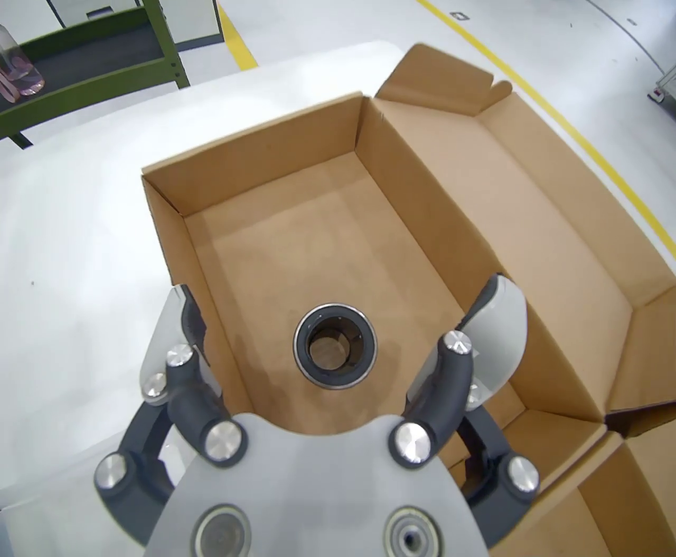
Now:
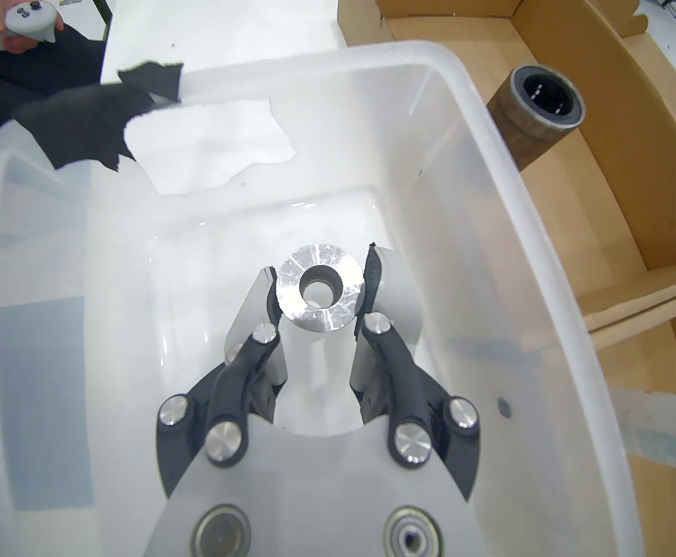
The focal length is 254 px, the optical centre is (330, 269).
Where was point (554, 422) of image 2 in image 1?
out of view
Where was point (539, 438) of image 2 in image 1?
out of view
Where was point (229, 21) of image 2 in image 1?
[80, 241]
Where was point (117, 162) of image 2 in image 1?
out of view
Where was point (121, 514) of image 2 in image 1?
out of view
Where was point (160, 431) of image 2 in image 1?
on the gripper
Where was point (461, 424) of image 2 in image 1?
on the gripper
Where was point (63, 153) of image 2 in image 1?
out of view
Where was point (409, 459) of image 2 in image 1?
on the gripper
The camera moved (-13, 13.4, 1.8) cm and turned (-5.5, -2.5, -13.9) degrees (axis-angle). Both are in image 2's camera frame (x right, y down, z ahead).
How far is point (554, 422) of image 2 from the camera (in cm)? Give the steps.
In image 1: out of view, so can't triangulate
Depth ≈ 8.5 cm
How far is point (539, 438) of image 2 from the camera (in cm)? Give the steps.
In image 1: out of view, so can't triangulate
Depth ≈ 9.3 cm
